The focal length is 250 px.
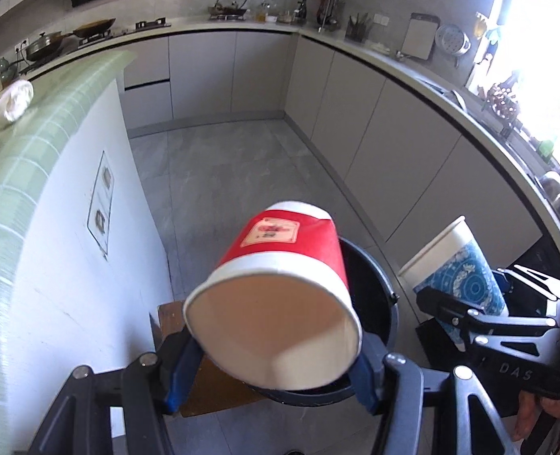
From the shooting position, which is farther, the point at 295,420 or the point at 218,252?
the point at 218,252

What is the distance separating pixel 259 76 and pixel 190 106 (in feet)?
1.770

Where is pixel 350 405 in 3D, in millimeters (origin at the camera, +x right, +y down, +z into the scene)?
(283, 676, 739)

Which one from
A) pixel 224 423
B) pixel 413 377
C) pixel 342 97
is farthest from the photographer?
pixel 342 97

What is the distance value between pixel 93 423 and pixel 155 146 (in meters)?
1.769

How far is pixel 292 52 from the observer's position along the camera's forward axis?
1.444 meters

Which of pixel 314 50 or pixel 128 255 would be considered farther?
pixel 314 50

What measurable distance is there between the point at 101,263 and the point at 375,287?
39.5 cm

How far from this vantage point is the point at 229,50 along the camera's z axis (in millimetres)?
1296

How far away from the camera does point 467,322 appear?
10.6 cm

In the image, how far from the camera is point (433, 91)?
0.672 metres

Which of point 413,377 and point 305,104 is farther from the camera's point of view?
point 305,104

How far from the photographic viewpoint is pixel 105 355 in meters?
0.210

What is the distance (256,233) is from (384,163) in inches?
43.82

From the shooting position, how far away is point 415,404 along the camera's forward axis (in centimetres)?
4.7

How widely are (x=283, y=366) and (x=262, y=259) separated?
0.149ft

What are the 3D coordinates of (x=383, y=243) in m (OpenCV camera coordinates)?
(0.527, 0.075, 1.172)

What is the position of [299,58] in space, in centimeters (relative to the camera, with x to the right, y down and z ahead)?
(14.4, -118.5, 142.2)

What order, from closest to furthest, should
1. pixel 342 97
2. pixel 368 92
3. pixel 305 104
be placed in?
pixel 368 92
pixel 342 97
pixel 305 104

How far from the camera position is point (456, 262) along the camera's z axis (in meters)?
0.132

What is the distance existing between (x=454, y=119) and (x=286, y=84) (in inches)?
53.46

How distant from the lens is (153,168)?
1.345 m

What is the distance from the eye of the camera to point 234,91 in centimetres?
157.6
